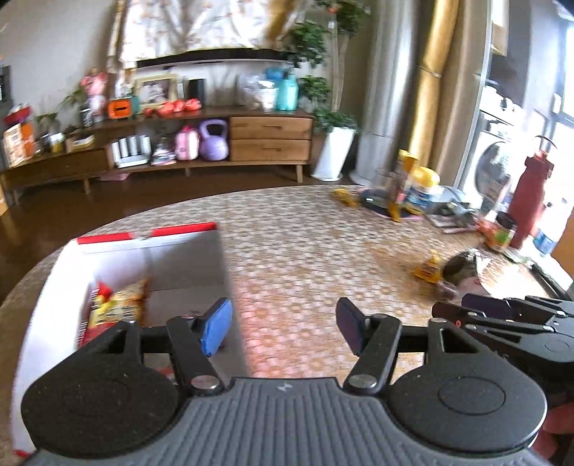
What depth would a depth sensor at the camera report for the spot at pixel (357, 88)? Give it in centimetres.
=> The z-distance from the camera to the spot at pixel (357, 88) is 157 cm.
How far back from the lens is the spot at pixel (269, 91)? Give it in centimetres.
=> The z-distance from the camera to the spot at pixel (269, 91) is 143 cm.
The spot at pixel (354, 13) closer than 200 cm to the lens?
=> Yes.
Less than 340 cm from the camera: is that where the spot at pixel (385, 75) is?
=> Yes.
